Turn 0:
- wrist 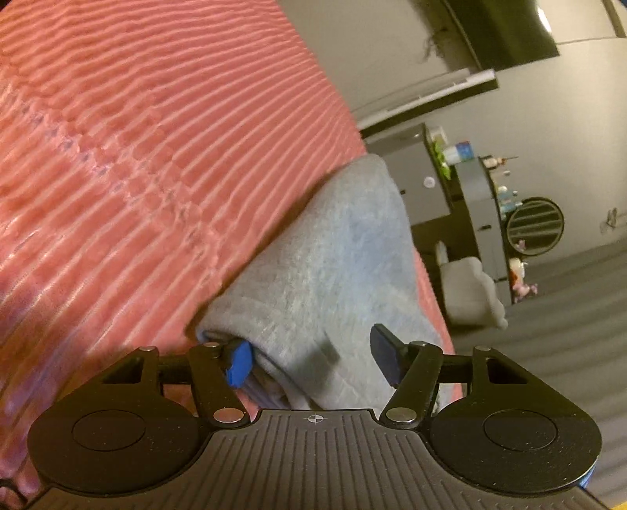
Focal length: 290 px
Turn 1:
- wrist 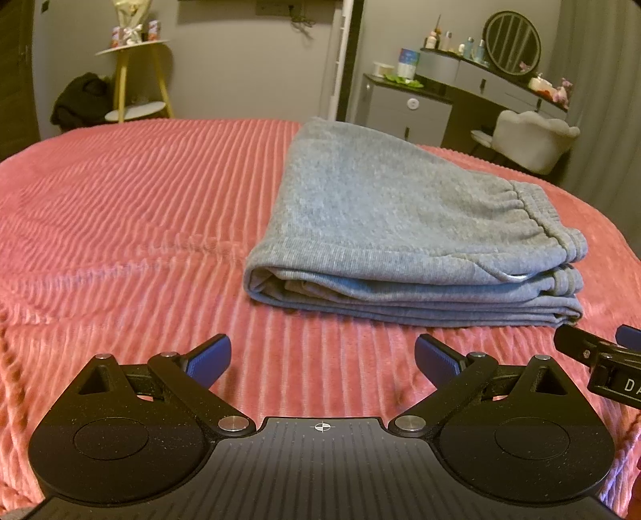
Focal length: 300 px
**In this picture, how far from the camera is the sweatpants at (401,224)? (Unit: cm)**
25.5

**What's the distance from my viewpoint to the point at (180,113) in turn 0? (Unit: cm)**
16.6

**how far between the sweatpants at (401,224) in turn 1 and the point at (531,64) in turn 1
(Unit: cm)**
214.3

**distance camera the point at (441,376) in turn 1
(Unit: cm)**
10.0

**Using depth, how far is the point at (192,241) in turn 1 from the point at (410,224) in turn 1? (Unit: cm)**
18.9

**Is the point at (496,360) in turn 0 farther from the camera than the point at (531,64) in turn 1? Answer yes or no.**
No

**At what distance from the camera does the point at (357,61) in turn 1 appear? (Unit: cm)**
146.0

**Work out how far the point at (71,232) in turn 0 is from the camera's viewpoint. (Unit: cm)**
10.0

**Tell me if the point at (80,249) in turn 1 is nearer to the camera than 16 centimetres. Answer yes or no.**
No

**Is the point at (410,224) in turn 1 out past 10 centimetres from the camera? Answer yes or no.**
Yes

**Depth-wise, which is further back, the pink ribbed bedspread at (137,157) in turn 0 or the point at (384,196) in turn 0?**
point at (384,196) in turn 0

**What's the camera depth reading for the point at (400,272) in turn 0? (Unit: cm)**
30.2

